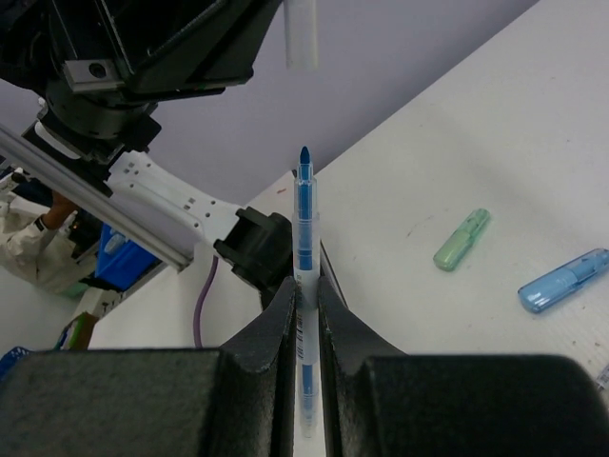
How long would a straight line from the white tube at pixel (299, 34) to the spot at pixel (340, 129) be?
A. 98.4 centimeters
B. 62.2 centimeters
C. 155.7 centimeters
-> B. 62.2 centimeters
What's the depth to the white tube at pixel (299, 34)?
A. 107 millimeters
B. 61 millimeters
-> A. 107 millimeters
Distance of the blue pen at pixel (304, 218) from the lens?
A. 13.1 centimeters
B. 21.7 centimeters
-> A. 13.1 centimeters
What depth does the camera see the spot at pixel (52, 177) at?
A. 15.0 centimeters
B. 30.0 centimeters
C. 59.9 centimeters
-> C. 59.9 centimeters
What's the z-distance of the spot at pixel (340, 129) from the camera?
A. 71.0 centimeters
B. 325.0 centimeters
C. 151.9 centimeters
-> A. 71.0 centimeters
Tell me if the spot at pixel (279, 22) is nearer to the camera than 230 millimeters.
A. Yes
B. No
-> B. No
